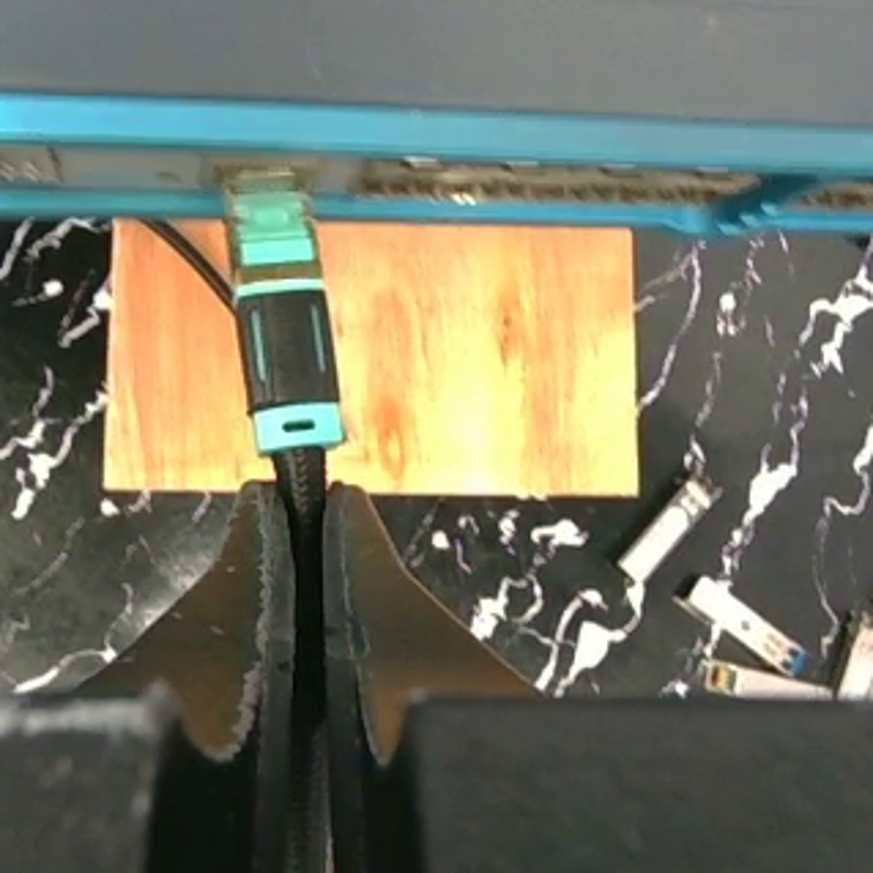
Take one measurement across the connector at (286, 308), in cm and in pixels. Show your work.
Actual size ≈ 1.1 cm
Edge pixels: (235, 314), (325, 304)
Apparent size = sqrt((325 - 235)^2 + (314 - 304)^2) = 91 px
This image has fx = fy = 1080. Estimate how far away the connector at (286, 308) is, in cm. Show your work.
Depth = focal length * actual size / apparent size = 1080 * 1.1 / 91 = 13.1 cm
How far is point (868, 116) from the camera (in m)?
0.14
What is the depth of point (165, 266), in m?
0.43
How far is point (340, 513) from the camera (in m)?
0.13
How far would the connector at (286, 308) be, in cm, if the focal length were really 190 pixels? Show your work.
Depth = focal length * actual size / apparent size = 190 * 1.1 / 91 = 2.3 cm
